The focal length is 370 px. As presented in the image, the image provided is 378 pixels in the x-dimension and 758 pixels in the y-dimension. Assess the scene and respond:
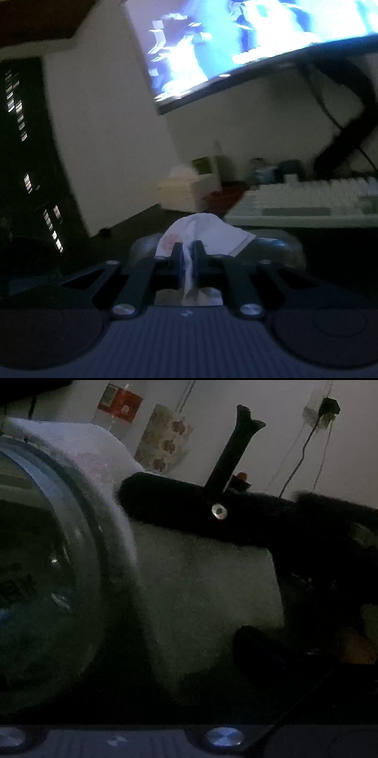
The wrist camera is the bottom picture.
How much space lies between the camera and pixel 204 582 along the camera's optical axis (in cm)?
13.8

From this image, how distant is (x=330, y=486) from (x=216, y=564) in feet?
4.752

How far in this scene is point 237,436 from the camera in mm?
760

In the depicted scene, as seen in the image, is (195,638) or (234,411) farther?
(234,411)

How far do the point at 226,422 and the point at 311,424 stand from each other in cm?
41.4

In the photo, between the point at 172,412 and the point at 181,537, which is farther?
the point at 172,412

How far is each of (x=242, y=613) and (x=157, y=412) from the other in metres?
0.562

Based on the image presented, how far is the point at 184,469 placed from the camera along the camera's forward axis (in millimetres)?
888

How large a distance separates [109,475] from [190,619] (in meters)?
0.063

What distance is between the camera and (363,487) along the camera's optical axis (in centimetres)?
168.0

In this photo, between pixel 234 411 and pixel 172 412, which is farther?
pixel 234 411

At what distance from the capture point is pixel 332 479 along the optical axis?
141.1 centimetres

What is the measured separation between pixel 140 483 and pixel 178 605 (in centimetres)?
4.8

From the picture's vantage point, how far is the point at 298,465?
120.9 centimetres

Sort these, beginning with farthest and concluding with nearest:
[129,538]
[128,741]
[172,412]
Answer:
[172,412] → [129,538] → [128,741]

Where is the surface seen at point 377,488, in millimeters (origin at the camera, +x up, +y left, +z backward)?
(412, -1076, -1850)

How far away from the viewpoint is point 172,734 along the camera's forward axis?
0.217ft

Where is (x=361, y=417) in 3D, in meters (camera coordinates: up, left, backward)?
(0.591, -0.745, -1.332)

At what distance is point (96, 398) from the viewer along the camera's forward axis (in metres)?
0.629

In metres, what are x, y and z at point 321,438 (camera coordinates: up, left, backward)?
(0.448, -0.493, -1.216)

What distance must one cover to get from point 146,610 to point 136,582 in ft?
0.034

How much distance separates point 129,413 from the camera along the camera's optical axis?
0.530 metres

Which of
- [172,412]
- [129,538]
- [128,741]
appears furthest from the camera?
[172,412]
